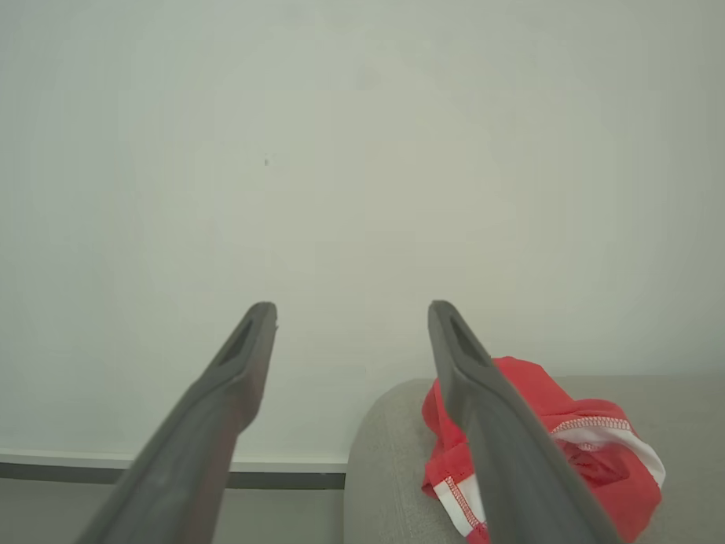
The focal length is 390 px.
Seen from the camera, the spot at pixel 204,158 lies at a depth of 21.2 inches.
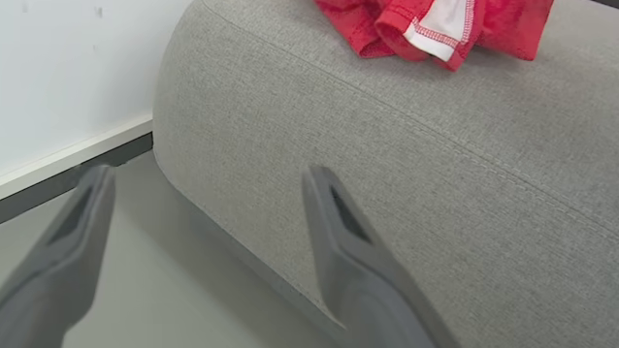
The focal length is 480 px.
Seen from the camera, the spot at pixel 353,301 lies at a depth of 3.4 inches.
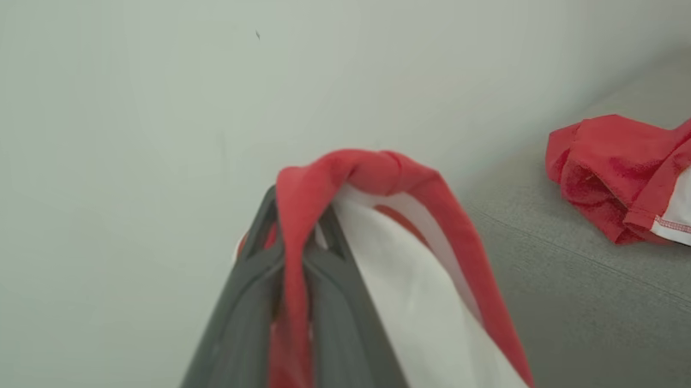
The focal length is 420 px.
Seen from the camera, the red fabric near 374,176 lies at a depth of 4.8 inches.
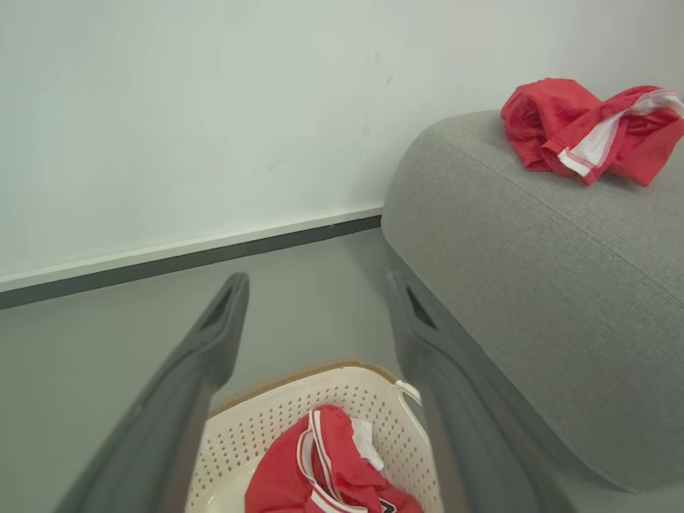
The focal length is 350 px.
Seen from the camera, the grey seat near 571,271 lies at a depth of 15.6 inches.
